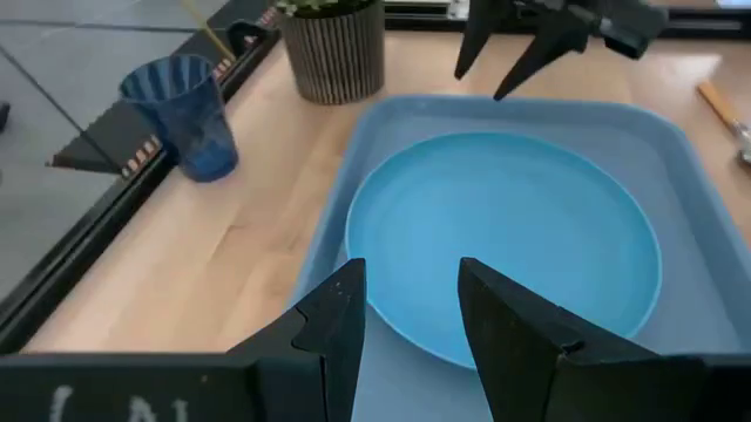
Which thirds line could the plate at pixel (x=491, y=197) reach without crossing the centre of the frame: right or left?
right
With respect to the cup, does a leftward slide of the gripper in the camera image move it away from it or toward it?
toward it
